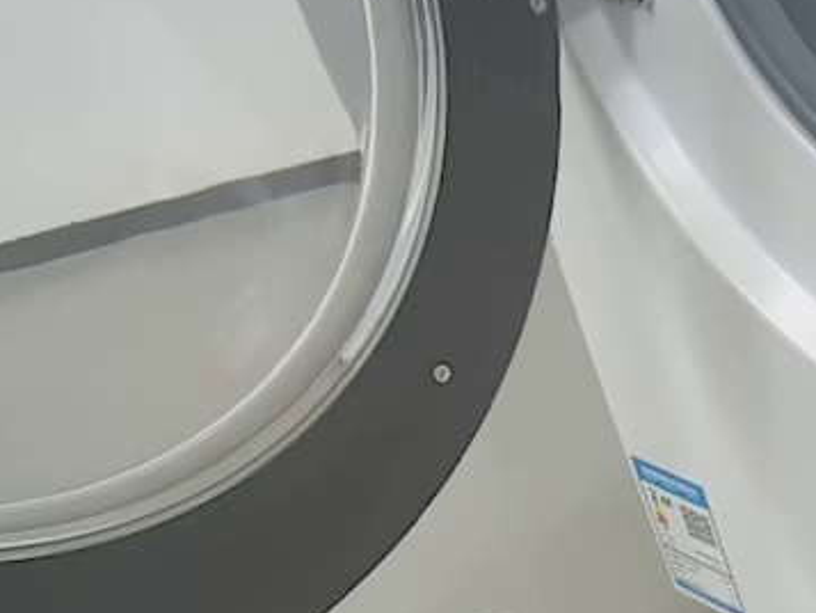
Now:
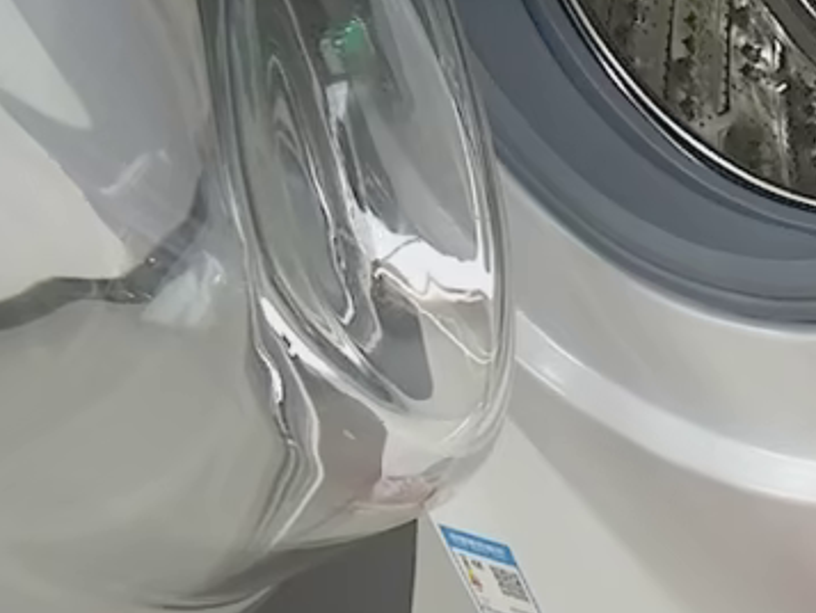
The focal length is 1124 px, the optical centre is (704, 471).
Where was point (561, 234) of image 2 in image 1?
[800, 143]
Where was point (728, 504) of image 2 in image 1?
out of view
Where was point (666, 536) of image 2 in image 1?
out of view
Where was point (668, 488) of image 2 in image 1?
out of view
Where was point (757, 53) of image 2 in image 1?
out of view
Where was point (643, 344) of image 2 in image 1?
out of view
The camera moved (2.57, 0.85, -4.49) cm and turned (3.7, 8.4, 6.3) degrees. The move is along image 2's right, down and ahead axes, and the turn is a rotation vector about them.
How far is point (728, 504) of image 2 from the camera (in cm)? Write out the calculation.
Same point in image 1: out of view, so can't triangulate
Estimated depth ≈ 51.1 cm
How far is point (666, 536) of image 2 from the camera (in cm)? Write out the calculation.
Same point in image 1: out of view, so can't triangulate
Estimated depth ≈ 55.5 cm
